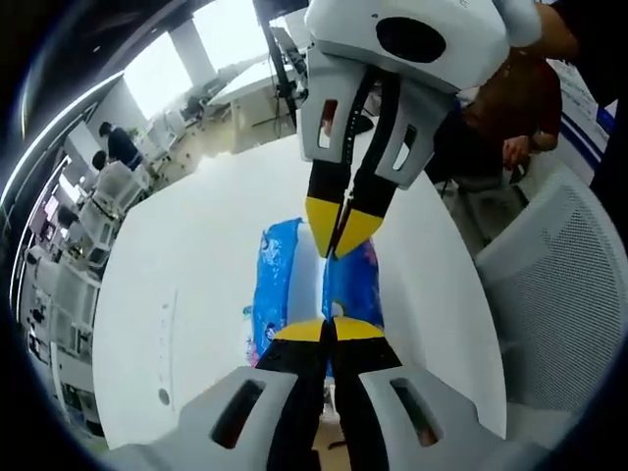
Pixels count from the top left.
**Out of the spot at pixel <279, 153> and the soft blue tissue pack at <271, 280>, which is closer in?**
soft blue tissue pack at <271, 280>

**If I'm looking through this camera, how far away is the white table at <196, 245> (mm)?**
415

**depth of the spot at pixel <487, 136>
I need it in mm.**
592

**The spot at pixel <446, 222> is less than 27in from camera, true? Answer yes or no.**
Yes.

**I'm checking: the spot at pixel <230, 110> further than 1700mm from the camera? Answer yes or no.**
Yes.

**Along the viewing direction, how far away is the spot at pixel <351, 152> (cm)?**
11.0

